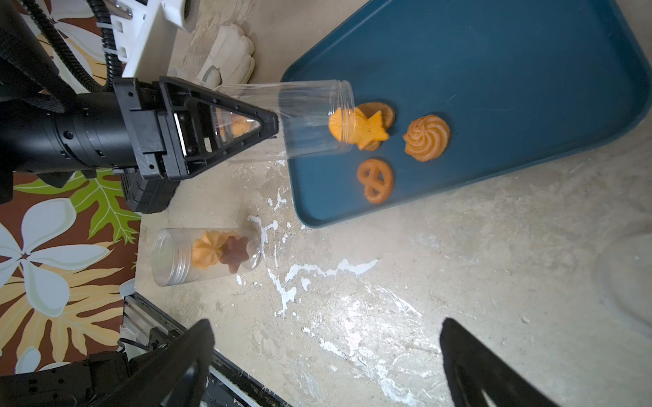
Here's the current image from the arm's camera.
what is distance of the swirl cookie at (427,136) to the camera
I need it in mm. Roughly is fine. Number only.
215
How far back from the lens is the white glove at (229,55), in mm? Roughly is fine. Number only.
418
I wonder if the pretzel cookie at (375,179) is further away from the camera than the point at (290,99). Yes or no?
Yes.
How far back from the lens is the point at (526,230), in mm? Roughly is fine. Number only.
184
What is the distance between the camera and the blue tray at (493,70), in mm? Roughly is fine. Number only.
200
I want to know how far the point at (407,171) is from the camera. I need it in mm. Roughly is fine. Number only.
236
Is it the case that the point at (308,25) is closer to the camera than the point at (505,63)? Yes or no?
No.
